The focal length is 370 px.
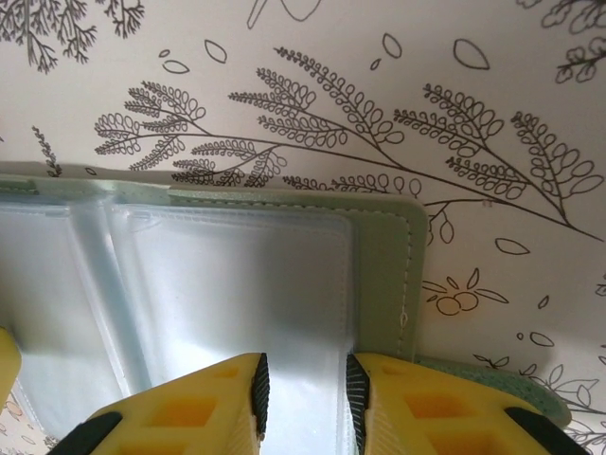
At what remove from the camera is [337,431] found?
104 mm

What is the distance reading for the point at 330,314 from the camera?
0.087 m

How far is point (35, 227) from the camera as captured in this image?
0.102 meters

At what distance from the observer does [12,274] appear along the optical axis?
114 millimetres

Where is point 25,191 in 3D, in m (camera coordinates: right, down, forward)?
(-0.080, -0.010, 0.104)

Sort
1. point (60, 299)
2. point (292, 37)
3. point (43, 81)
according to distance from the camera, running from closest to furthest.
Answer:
point (292, 37) < point (43, 81) < point (60, 299)

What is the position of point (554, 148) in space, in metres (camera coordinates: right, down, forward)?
(0.043, -0.014, 0.063)

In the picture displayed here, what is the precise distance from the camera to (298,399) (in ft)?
0.339

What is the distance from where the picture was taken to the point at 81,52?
3.25 inches

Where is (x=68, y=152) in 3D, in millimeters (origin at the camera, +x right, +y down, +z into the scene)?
(-62, -20, 96)

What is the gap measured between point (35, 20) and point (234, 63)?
50mm

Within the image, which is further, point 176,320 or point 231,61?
point 176,320

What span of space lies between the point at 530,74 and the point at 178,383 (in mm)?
84

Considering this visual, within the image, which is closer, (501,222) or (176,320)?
(501,222)

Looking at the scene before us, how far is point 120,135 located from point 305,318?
6.3 cm

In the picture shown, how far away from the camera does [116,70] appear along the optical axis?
0.269ft

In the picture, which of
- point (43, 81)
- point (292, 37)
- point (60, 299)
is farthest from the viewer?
point (60, 299)

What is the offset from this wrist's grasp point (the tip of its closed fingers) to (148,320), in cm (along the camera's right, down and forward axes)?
(-4.7, -0.8, 1.4)

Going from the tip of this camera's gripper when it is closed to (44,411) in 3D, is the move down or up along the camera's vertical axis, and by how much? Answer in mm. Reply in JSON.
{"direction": "down", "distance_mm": 39}

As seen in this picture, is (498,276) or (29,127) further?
(29,127)

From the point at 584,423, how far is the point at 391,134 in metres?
0.080

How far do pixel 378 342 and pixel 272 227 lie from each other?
38mm

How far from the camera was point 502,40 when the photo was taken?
0.195 ft

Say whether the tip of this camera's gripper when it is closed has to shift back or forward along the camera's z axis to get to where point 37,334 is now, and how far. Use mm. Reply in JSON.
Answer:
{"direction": "forward", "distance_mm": 31}

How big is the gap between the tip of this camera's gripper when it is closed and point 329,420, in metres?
0.022

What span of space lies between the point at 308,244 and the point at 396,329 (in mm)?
29

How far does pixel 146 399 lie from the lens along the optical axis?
0.066 m
